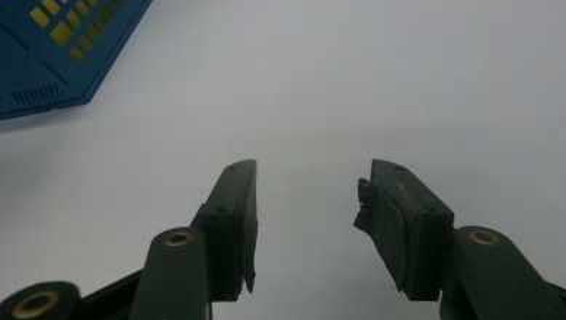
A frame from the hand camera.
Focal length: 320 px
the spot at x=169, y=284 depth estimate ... 0.056 m
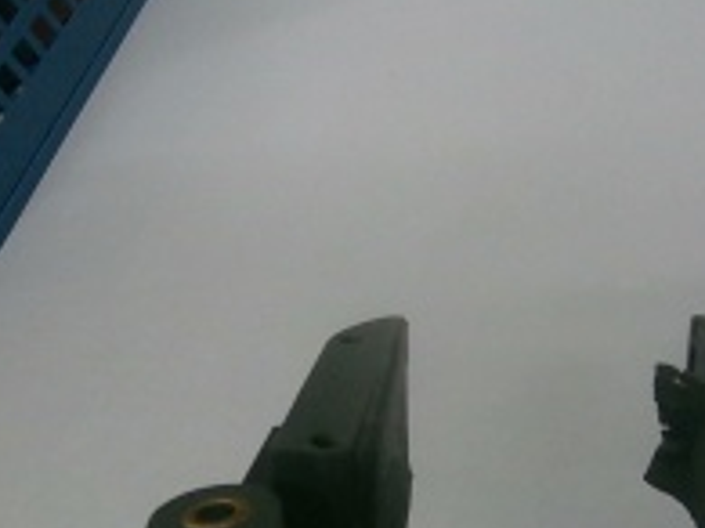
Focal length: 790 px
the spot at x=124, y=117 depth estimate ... 0.353 m
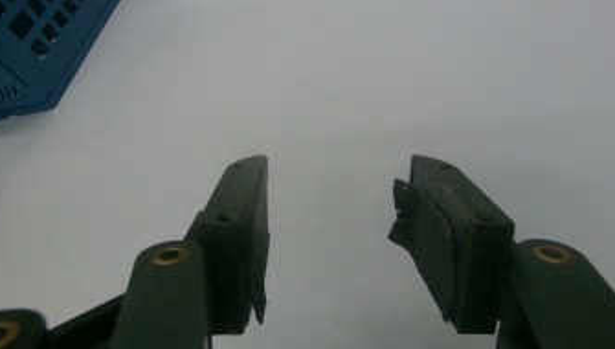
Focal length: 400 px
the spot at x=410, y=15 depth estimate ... 0.224 m
